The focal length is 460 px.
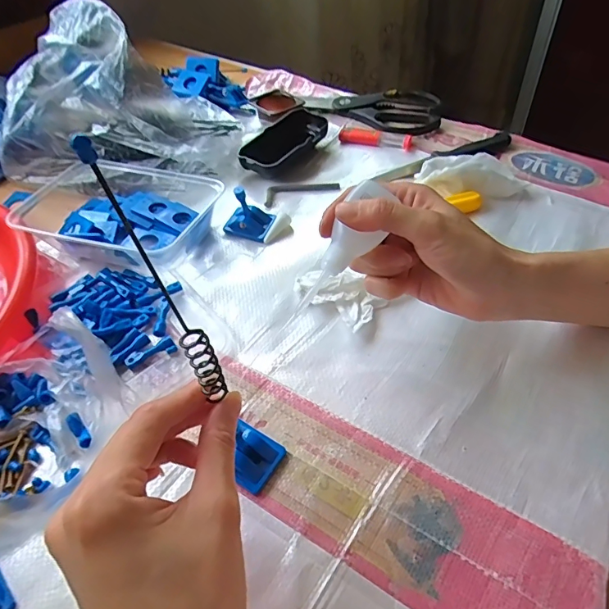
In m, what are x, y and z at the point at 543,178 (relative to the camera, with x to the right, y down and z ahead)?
(0.253, -0.133, 0.466)

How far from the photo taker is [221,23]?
113.0 centimetres

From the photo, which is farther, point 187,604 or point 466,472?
point 466,472

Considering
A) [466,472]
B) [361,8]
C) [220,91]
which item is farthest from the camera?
[361,8]

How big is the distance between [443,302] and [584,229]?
20.8 cm

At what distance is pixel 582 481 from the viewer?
0.273m

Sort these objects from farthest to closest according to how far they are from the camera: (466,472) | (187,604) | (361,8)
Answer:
(361,8)
(466,472)
(187,604)

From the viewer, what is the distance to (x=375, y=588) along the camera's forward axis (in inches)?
9.89

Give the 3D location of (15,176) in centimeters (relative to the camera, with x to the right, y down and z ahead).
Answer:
(-31.2, -13.9, 52.3)

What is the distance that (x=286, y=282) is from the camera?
396 mm

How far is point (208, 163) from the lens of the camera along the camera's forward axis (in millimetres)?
498

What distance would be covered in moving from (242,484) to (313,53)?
1.182 metres

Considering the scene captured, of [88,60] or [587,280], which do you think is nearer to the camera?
[587,280]

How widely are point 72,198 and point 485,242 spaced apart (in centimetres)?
44.0

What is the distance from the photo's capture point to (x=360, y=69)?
134.1 centimetres

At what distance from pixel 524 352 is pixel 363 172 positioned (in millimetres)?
262

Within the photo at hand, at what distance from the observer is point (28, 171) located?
518 mm

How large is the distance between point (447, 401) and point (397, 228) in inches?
5.13

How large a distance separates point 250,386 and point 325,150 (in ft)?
1.038

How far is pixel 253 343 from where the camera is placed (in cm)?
36.4

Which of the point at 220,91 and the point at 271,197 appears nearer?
the point at 271,197

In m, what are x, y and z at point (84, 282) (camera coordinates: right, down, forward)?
(-0.188, -0.019, 0.411)

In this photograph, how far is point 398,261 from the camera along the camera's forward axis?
0.993 feet
